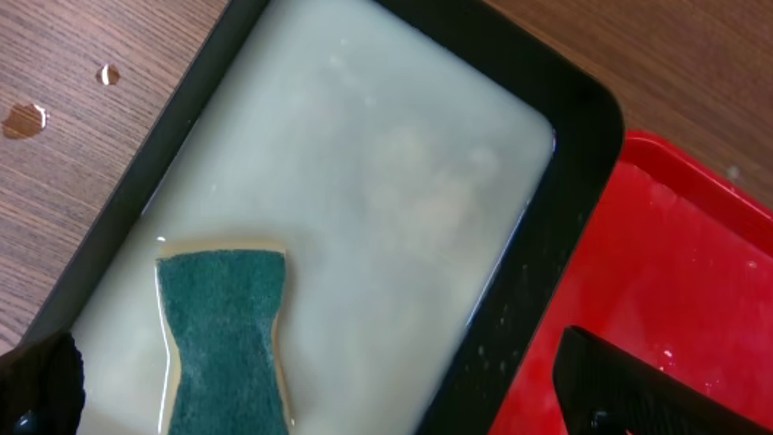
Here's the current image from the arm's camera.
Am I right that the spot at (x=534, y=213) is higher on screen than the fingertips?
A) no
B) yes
B)
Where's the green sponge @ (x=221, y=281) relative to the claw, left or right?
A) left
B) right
A)
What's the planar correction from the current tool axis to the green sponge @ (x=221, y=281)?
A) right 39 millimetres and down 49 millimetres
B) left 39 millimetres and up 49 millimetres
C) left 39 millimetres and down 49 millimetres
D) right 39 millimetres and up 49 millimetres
C)
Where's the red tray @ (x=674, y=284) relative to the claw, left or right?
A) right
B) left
A)
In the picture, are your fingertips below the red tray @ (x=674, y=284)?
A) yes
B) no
A)
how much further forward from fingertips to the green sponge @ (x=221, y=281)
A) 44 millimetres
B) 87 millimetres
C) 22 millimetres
B)
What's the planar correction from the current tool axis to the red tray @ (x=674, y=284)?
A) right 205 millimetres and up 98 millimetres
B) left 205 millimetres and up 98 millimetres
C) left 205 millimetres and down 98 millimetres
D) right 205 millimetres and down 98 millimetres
D)
